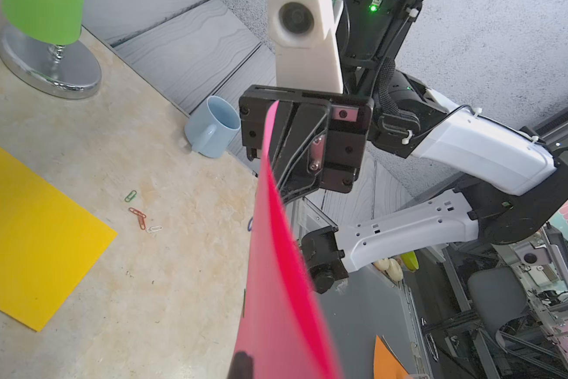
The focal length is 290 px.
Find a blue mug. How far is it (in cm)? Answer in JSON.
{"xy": [212, 127], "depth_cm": 57.9}
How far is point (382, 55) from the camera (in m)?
0.253
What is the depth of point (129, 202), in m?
0.452
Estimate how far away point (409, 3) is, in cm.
22.9
